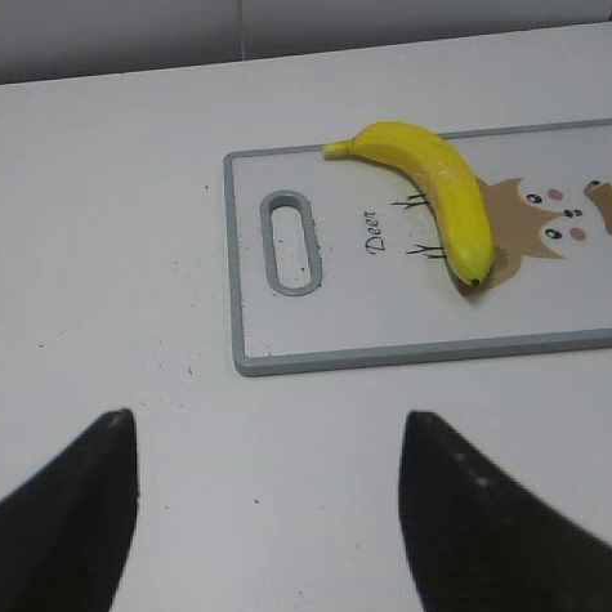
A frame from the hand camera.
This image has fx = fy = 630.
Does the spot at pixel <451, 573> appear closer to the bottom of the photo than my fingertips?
Yes
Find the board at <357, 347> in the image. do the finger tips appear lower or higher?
Lower
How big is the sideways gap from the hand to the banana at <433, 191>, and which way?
12.8cm right
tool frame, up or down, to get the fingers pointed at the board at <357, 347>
Down
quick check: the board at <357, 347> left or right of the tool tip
Right
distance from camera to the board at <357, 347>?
41.0cm
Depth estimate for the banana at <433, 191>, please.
47.4cm
